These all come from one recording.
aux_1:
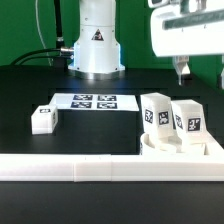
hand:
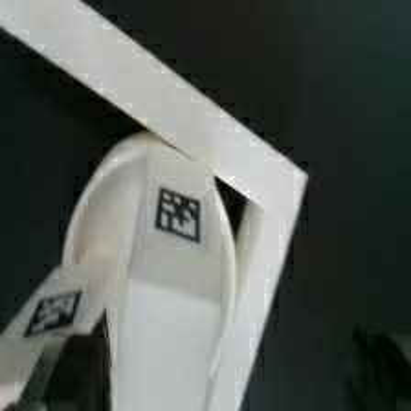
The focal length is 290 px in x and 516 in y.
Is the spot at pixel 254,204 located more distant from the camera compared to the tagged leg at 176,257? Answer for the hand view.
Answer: Yep
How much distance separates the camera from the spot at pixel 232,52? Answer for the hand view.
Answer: About 18.6 cm
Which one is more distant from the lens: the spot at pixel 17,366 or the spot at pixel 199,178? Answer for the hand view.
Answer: The spot at pixel 199,178
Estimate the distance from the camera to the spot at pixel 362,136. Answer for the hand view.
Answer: About 21.2 cm
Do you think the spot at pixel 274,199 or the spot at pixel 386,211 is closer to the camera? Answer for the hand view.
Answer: The spot at pixel 274,199
